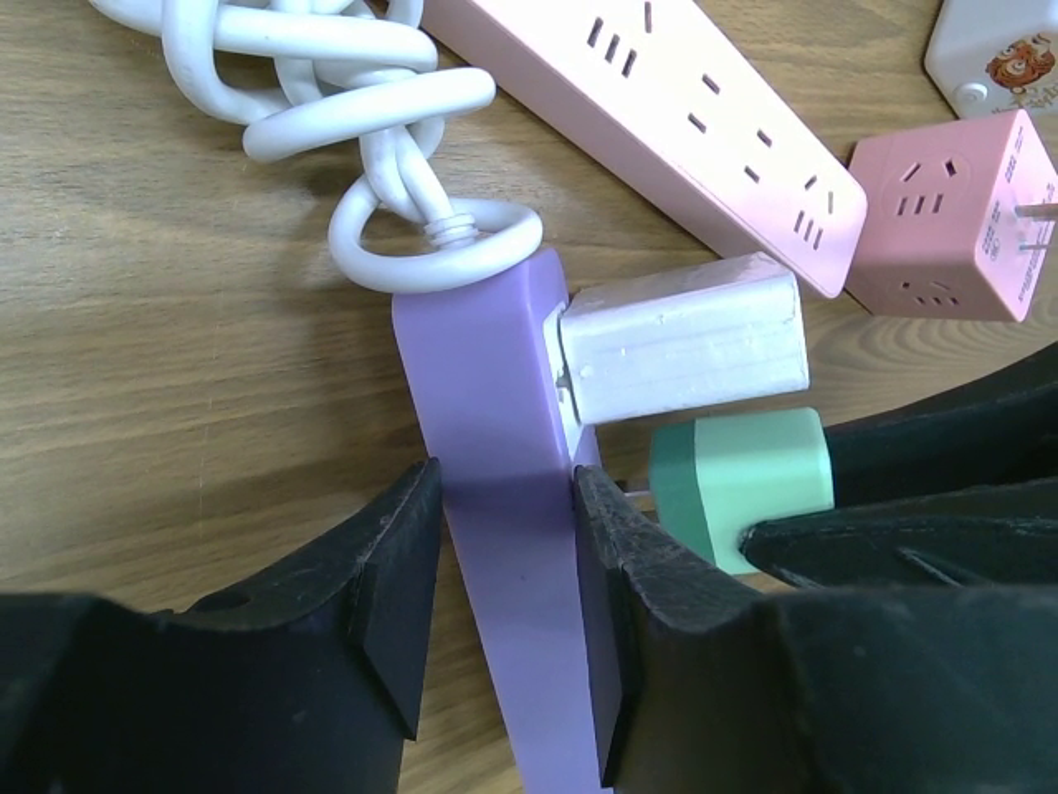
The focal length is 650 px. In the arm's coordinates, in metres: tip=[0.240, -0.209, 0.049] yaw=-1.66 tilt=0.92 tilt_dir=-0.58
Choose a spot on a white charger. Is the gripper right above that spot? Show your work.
White charger: at (683, 338)
Going straight down, the gripper lands at: (508, 476)
Error right in the picture ~ 0.033 m
Error up in the picture ~ 0.031 m
Picture right, in the arm's axes = (cos(yaw), sin(yaw)) = (cos(-1.66), sin(-1.66)) = (-0.089, -0.996)
Picture up, in the arm's axes = (-sin(yaw), cos(yaw)) = (0.996, -0.089)
Move = error right * picture right + error up * picture up = 0.033 * (-0.089, -0.996) + 0.031 * (0.996, -0.089) = (0.028, -0.036) m
New position = tip + move = (0.240, -0.209) + (0.028, -0.036) = (0.268, -0.245) m
Distance to move = sqrt(0.028**2 + (-0.036)**2) = 0.046 m
Lined up (within 0.02 m)? 0.046 >= 0.02, so no
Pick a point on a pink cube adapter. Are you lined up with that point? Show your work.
Pink cube adapter: at (956, 224)
Going straight down, the gripper lands at: (508, 476)
Error right in the picture ~ 0.177 m
Error up in the picture ~ 0.071 m
Picture right, in the arm's axes = (cos(yaw), sin(yaw)) = (cos(-1.66), sin(-1.66)) = (-0.089, -0.996)
Picture up, in the arm's axes = (-sin(yaw), cos(yaw)) = (0.996, -0.089)
Move = error right * picture right + error up * picture up = 0.177 * (-0.089, -0.996) + 0.071 * (0.996, -0.089) = (0.055, -0.183) m
New position = tip + move = (0.240, -0.209) + (0.055, -0.183) = (0.295, -0.392) m
Distance to move = sqrt(0.055**2 + (-0.183)**2) = 0.191 m
Lined up (within 0.02 m)? 0.191 >= 0.02, so no
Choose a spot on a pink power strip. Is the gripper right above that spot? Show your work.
Pink power strip: at (662, 100)
Going straight down, the gripper lands at: (508, 476)
Error right in the picture ~ 0.056 m
Error up in the picture ~ 0.096 m
Picture right, in the arm's axes = (cos(yaw), sin(yaw)) = (cos(-1.66), sin(-1.66)) = (-0.089, -0.996)
Picture up, in the arm's axes = (-sin(yaw), cos(yaw)) = (0.996, -0.089)
Move = error right * picture right + error up * picture up = 0.056 * (-0.089, -0.996) + 0.096 * (0.996, -0.089) = (0.091, -0.064) m
New position = tip + move = (0.240, -0.209) + (0.091, -0.064) = (0.331, -0.273) m
Distance to move = sqrt(0.091**2 + (-0.064)**2) = 0.111 m
Lined up (within 0.02 m)? 0.111 >= 0.02, so no
